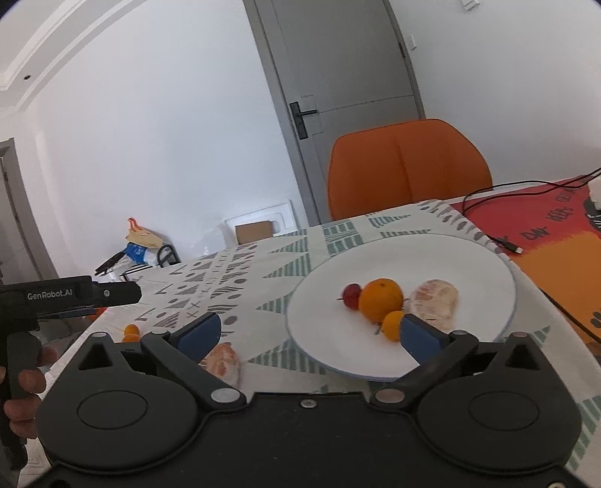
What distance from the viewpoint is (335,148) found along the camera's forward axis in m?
0.754

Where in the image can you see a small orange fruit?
[393, 324]

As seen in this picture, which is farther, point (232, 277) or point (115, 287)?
point (232, 277)

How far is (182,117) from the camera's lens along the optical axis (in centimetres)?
156.3

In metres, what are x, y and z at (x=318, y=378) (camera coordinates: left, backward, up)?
(-0.007, -0.214, -0.108)

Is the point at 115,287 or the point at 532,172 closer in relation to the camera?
the point at 115,287

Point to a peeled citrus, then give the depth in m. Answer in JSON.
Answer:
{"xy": [436, 298], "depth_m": 0.231}

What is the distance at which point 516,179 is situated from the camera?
829 millimetres

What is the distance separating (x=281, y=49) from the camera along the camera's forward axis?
1.392 meters

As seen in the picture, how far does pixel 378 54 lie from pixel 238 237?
149.3 cm

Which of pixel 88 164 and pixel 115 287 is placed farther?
pixel 88 164

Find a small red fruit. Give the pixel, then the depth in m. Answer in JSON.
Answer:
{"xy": [351, 295], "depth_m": 0.272}

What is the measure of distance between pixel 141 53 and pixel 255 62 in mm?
900

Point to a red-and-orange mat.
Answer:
[556, 244]

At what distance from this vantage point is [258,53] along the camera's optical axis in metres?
1.406

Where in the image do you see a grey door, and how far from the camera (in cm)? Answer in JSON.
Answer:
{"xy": [346, 68], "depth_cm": 143.1}

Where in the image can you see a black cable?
(500,240)

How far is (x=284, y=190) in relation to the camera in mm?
1745

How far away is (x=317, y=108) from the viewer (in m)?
1.540

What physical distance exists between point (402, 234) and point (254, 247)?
11.20 inches

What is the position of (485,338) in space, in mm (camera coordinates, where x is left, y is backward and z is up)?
(-120, -158, -61)

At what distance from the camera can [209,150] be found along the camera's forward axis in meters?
1.654

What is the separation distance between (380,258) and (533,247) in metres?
0.215
